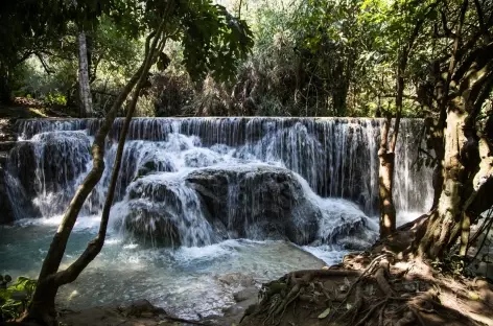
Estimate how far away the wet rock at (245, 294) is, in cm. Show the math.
Endpoints: (233, 298), (258, 290)
Real size: about 34.4 cm
Size in pixels = sqrt((258 - 233)^2 + (298 - 290)^2) = 26 px
Focal length: about 390 px
Depth = focal length * real size / size in pixels = 390 * 34.4 / 26 = 516.0 cm
